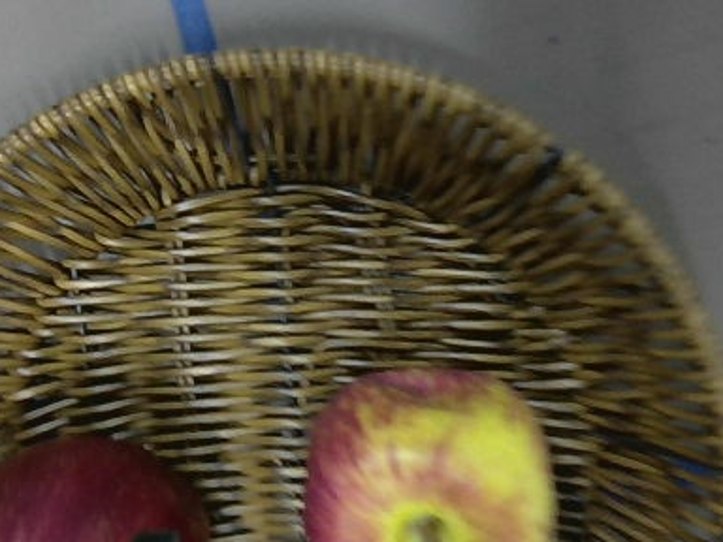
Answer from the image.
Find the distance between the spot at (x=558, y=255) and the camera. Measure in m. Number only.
0.237
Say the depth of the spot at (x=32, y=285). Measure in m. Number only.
0.240
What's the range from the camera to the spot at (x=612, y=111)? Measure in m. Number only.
0.240
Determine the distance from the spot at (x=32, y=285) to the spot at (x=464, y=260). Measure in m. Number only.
0.119
